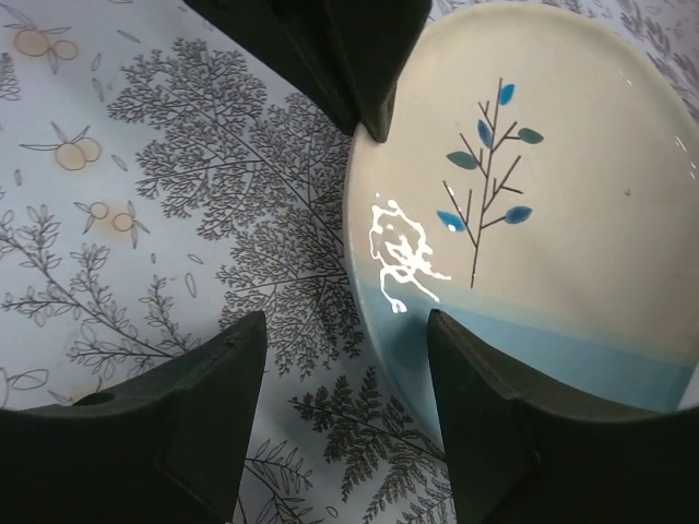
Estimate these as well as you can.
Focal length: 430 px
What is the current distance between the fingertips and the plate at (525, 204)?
It measures 9.6cm.
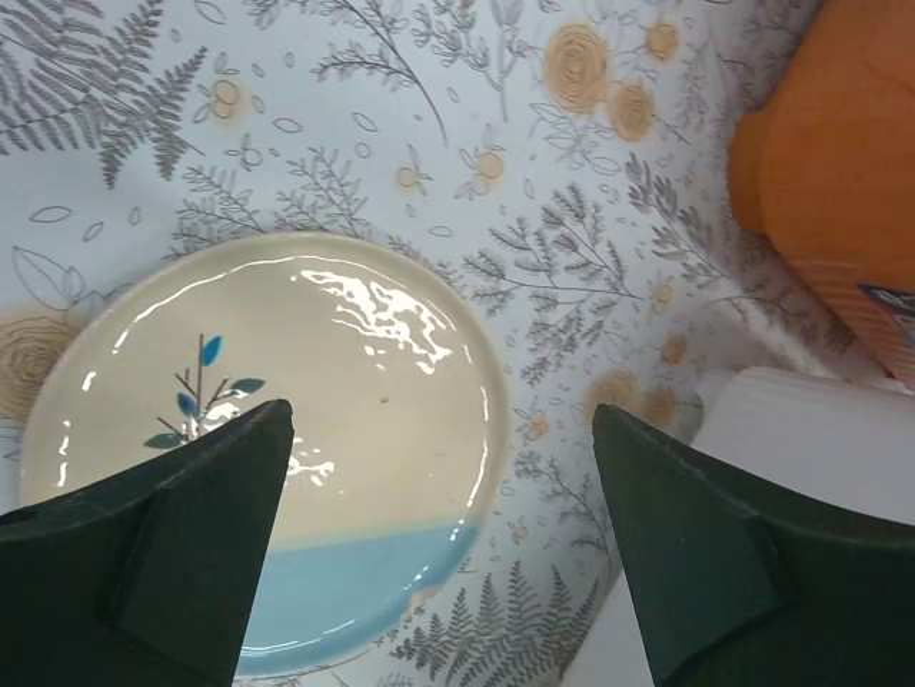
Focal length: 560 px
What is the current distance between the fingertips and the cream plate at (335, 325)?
It measures 11.5cm.
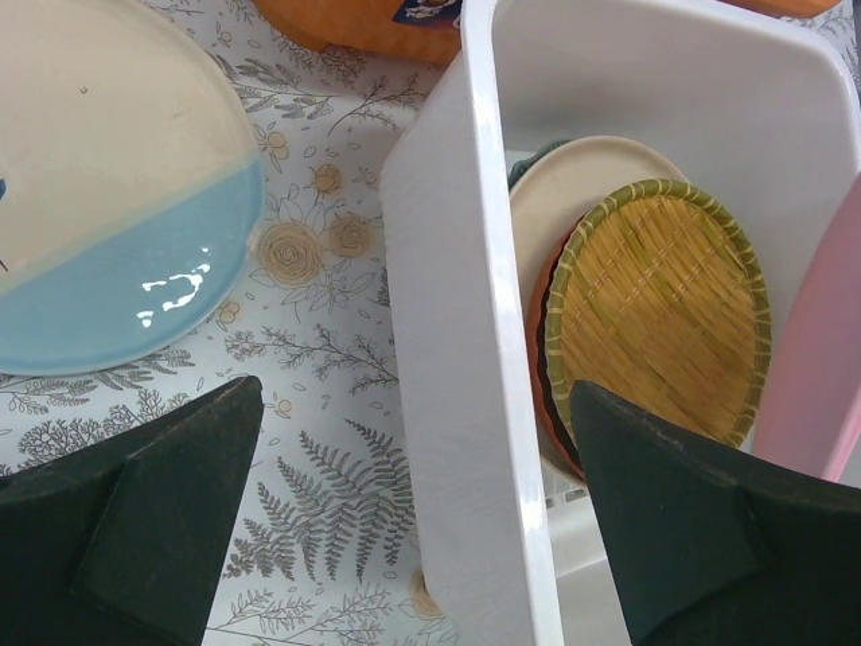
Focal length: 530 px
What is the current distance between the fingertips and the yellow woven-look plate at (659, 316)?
It measures 21.8cm.
